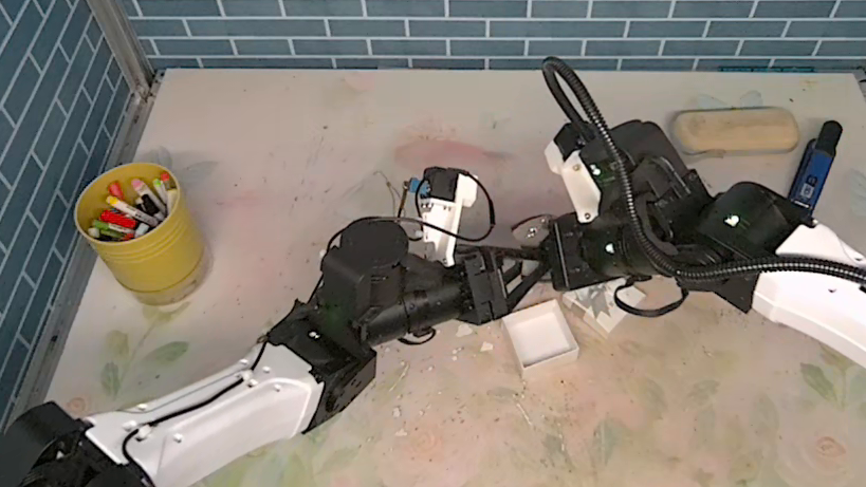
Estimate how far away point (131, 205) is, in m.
0.94
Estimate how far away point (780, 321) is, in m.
0.54
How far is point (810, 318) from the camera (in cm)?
51.7
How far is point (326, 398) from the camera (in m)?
0.62
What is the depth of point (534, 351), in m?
0.93
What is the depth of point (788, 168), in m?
1.13
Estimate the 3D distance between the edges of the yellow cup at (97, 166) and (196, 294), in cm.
19.3
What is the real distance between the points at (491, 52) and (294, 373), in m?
0.74
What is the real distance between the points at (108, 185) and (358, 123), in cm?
36.9
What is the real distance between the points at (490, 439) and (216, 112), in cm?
65.2
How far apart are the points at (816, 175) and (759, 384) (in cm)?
30.4
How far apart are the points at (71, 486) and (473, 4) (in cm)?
84.4
